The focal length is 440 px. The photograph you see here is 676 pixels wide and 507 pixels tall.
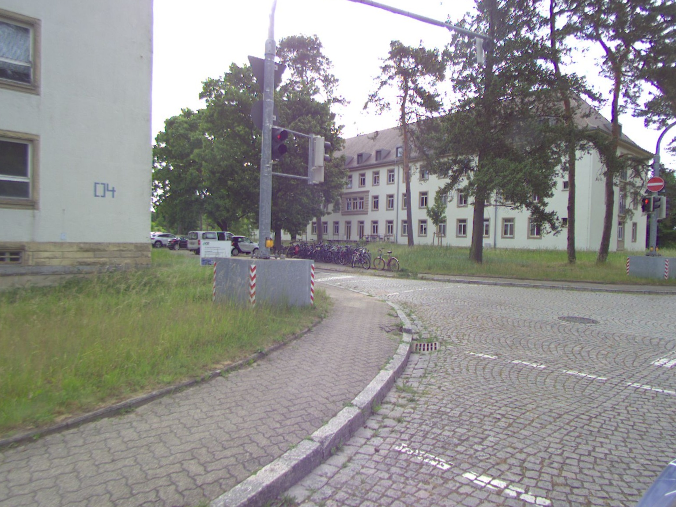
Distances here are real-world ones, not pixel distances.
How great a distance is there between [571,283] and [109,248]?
54.6ft

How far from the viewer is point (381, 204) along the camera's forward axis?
62526mm

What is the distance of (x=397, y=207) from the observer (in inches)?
2361

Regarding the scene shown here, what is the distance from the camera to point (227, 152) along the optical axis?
26589 millimetres

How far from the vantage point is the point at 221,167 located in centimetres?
2741

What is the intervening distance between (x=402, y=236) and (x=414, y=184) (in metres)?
6.82

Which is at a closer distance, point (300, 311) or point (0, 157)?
point (300, 311)

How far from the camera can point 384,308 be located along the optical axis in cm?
949

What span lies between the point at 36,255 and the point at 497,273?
55.3 ft

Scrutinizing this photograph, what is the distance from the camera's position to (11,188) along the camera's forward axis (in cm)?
1561

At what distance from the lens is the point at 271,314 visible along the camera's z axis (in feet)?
23.4

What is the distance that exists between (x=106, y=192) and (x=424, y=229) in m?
46.3

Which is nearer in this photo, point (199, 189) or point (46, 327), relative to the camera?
point (46, 327)

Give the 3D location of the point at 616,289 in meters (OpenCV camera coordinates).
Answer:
(9.76, 1.22, 15.52)

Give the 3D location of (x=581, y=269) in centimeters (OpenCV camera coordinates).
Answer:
(1138, 73, 2064)

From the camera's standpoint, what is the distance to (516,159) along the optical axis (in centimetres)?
1961

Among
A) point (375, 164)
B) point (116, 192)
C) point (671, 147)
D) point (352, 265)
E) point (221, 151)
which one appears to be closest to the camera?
point (116, 192)

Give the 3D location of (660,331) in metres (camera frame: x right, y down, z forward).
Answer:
(5.57, 1.29, 7.67)

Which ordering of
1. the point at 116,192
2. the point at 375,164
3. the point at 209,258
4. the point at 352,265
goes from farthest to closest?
the point at 375,164
the point at 352,265
the point at 209,258
the point at 116,192

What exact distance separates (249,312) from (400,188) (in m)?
54.9

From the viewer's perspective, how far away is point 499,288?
46.9ft

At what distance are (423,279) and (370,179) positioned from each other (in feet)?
159

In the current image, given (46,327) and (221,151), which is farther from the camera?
(221,151)
